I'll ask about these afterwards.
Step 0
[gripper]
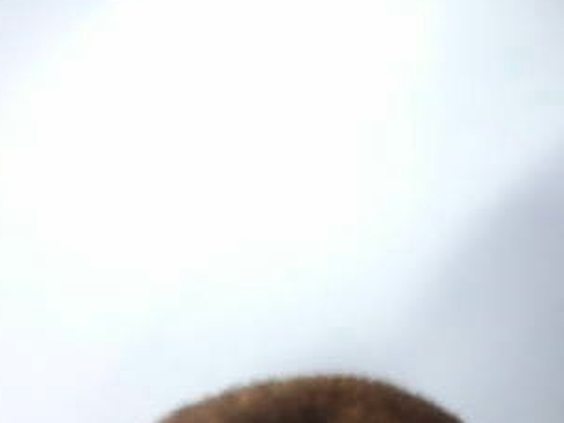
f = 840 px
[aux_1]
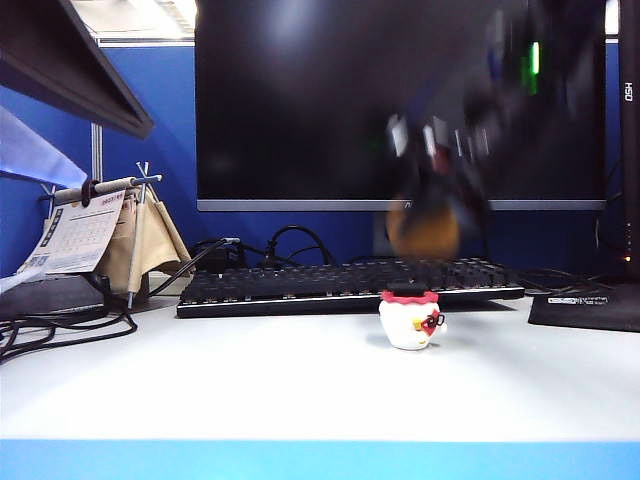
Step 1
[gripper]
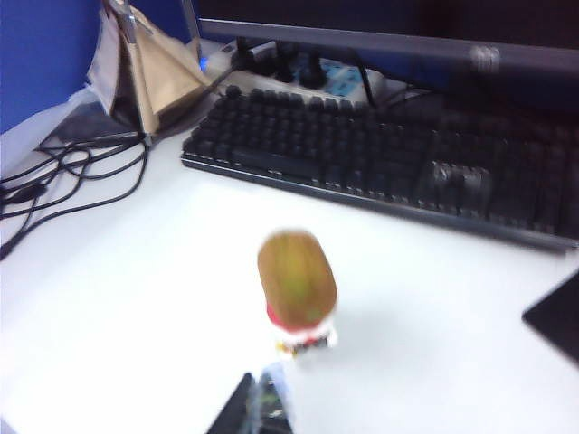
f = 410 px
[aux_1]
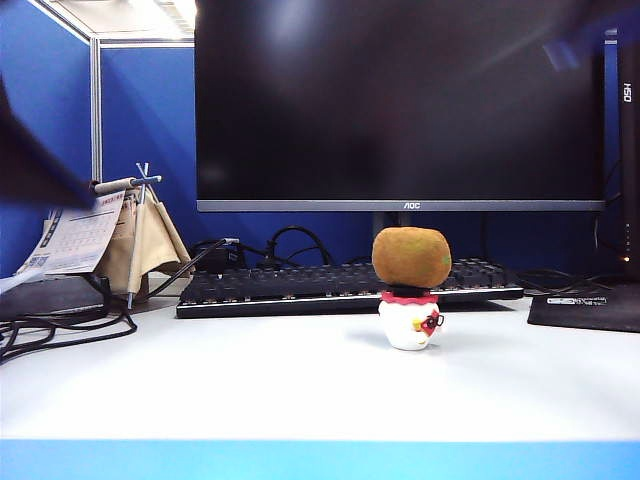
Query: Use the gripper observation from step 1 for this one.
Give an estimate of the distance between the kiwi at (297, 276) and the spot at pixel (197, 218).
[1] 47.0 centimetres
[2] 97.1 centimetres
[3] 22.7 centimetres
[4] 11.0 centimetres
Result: [3] 22.7 centimetres
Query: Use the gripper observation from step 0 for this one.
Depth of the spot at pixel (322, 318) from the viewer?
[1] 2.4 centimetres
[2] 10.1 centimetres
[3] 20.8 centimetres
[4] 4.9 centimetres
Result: [3] 20.8 centimetres
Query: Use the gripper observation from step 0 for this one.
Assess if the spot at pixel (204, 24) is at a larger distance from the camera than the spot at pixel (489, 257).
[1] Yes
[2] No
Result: [1] Yes
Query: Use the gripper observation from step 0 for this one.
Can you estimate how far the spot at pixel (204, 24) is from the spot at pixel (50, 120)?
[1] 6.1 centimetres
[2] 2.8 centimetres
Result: [1] 6.1 centimetres
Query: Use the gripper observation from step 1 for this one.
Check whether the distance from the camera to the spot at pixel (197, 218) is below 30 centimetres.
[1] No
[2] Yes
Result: [1] No
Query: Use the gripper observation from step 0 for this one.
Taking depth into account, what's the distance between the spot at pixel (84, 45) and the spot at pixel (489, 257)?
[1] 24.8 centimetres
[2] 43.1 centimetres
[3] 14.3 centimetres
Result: [3] 14.3 centimetres
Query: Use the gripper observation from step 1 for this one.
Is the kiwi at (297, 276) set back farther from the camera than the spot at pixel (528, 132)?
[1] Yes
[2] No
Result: [2] No
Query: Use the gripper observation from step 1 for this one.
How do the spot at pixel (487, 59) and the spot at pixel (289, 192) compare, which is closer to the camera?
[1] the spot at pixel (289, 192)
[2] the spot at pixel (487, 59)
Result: [2] the spot at pixel (487, 59)
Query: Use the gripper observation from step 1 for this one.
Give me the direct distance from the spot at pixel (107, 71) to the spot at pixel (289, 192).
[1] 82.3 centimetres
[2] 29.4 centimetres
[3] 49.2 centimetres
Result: [2] 29.4 centimetres
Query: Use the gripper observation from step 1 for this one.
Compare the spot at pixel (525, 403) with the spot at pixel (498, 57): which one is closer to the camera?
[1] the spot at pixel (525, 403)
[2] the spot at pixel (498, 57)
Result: [1] the spot at pixel (525, 403)
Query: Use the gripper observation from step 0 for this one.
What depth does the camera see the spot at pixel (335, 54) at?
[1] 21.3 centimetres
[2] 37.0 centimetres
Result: [1] 21.3 centimetres
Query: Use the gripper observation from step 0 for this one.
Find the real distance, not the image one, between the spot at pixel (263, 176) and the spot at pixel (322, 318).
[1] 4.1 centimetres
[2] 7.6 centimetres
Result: [1] 4.1 centimetres
